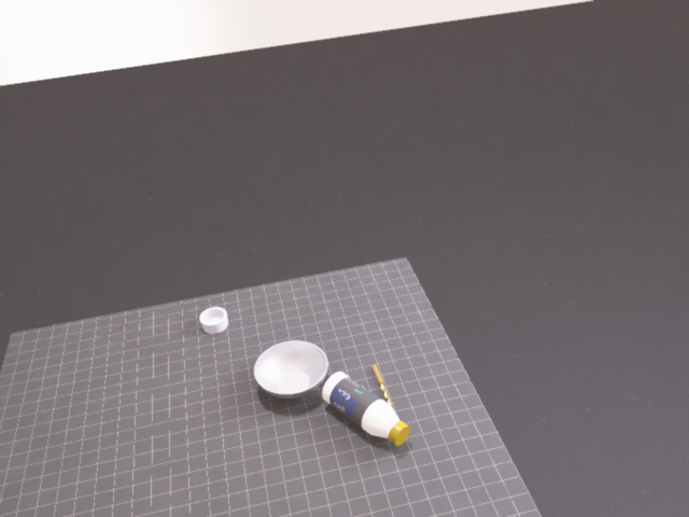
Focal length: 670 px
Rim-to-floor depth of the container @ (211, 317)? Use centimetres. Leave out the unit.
1.7
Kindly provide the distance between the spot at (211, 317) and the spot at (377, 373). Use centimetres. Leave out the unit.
32.2
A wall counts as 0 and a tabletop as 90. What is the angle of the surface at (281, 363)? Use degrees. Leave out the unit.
52
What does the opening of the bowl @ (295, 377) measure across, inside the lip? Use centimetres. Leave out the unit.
10.8
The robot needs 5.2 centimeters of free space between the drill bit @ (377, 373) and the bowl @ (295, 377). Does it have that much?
yes
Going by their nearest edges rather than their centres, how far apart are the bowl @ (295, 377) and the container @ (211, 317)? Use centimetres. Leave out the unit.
12.8
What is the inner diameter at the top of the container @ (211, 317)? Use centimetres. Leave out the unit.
3.9
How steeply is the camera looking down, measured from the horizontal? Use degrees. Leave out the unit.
36
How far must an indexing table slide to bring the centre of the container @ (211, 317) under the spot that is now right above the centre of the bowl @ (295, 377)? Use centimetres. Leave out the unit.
20.5
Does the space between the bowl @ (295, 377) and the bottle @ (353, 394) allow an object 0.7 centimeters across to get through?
yes
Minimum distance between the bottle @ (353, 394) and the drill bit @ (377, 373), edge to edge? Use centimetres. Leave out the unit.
2.0
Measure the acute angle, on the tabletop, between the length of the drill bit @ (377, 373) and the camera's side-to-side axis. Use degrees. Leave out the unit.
75
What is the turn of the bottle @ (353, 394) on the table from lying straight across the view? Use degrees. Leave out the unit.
46
